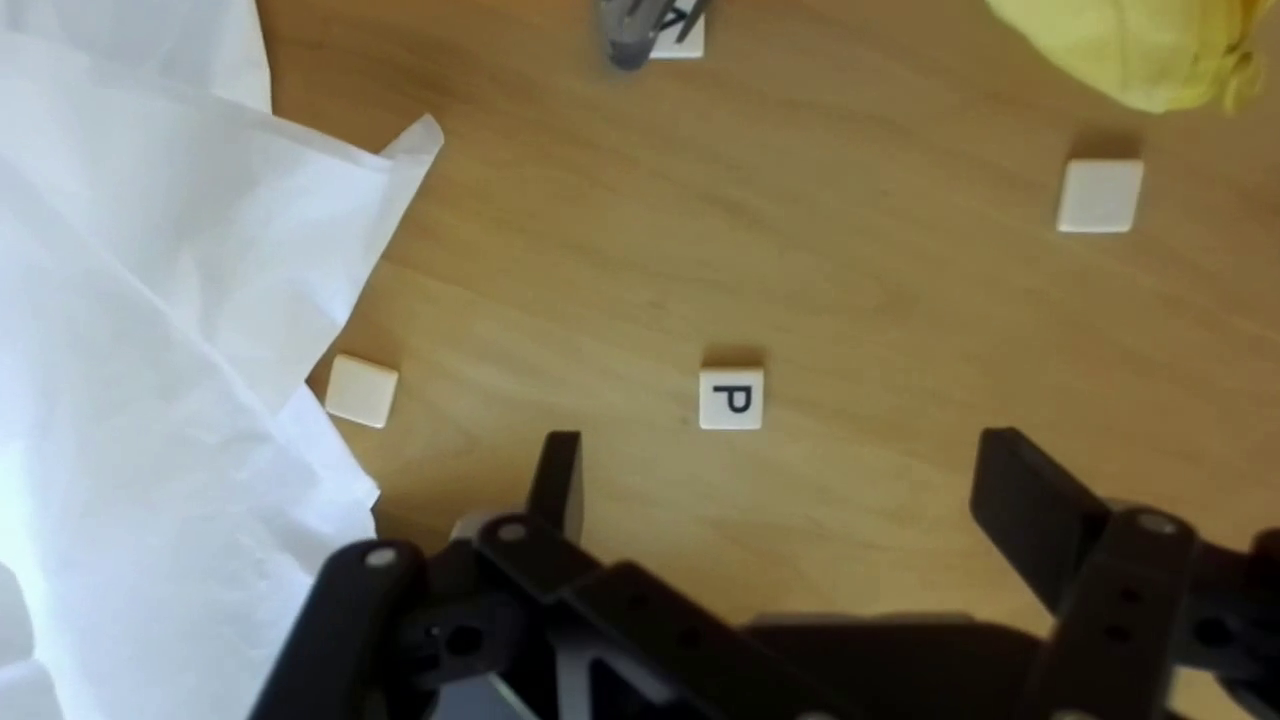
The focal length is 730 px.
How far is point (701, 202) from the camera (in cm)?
20.0
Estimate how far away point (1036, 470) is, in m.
0.135
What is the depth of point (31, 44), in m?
0.181
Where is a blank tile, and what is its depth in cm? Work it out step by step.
Location: (1104, 181)
Opposite edges: (1062, 196), (1138, 196)
Apparent span = 1138 - 1062 = 76 px
Real span ≈ 2.0 cm
Depth = focal length * real span / apparent span = 730 * 2.0 / 76 = 19.2 cm
